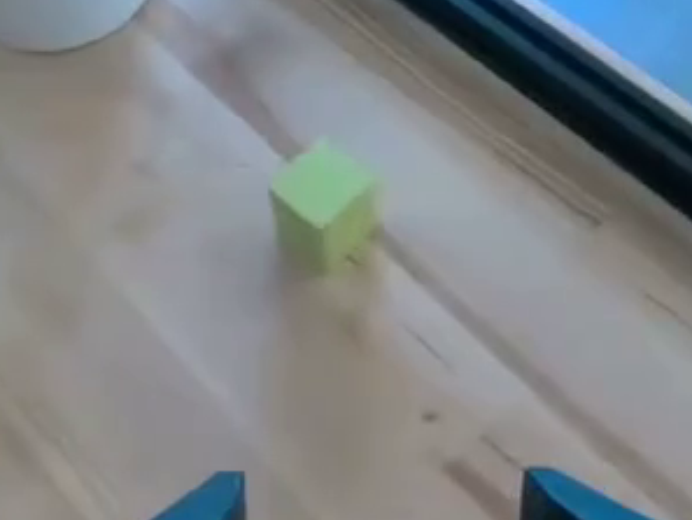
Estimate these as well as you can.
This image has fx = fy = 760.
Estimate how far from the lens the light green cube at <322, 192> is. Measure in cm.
27.7 centimeters.
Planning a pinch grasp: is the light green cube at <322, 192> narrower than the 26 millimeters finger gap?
No.
